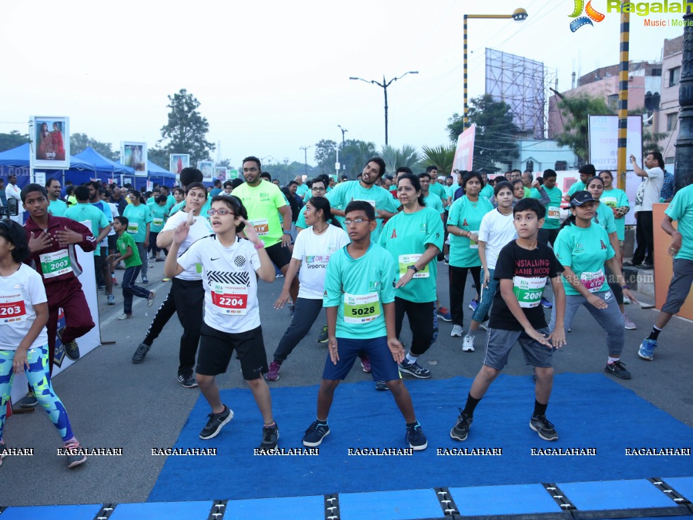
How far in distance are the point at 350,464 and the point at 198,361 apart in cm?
128

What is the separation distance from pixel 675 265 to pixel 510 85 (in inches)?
1568

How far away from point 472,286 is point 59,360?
22.6 feet

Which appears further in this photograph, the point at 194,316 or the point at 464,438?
the point at 194,316

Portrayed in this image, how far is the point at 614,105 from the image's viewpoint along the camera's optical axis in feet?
130

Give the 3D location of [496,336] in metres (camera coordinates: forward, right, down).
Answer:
(4.00, 1.08, 0.55)

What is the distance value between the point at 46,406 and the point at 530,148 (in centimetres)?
4677

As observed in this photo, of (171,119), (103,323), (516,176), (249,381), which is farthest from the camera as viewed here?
(171,119)

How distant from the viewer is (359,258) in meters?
3.80

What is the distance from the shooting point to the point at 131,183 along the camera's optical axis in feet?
99.6

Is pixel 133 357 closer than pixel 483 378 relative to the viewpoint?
No

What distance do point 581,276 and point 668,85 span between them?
35000mm

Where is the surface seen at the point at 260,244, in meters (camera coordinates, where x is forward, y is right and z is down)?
(3.88, -0.61, -0.11)

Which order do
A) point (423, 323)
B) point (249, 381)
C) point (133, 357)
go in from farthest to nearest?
point (133, 357), point (423, 323), point (249, 381)

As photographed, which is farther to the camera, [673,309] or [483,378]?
[673,309]

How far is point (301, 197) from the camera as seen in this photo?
16.3 m

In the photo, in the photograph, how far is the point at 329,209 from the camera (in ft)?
17.6

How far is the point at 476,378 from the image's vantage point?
4.03 metres

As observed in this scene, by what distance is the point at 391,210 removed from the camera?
680 centimetres

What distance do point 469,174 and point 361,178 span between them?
1.42 m

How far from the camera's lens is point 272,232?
22.0ft

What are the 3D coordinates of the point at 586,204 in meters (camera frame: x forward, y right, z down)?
(5.00, 2.15, -0.50)

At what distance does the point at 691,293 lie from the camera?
736 cm
